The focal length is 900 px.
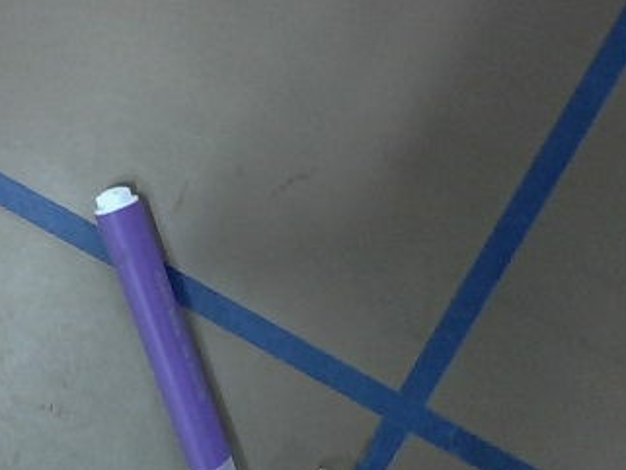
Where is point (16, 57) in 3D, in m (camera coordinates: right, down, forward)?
(-0.096, -0.058, 0.286)

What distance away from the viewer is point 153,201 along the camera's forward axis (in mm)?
295

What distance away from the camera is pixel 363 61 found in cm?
29.1

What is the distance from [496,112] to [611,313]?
0.076 metres

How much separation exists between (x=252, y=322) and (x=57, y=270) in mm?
68

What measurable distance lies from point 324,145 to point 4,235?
11.1 centimetres

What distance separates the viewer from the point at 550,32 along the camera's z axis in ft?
0.958

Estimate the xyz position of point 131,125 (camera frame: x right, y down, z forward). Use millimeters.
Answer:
(-59, -36, 291)

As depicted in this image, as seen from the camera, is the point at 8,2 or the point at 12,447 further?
the point at 12,447

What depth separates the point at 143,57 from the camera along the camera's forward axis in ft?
0.944

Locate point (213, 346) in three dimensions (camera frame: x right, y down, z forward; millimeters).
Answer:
(-34, 38, 305)

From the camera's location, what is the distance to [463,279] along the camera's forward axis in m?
0.304

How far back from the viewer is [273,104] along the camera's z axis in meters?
0.292

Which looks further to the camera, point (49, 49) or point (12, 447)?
point (12, 447)

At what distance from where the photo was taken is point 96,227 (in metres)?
0.296

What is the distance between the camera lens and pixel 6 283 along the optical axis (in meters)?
0.298

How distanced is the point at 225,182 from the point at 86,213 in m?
0.048

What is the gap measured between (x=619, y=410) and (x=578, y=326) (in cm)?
3.2

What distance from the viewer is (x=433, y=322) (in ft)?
1.005

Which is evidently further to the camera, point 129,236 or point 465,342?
point 465,342

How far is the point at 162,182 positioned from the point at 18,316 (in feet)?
0.225
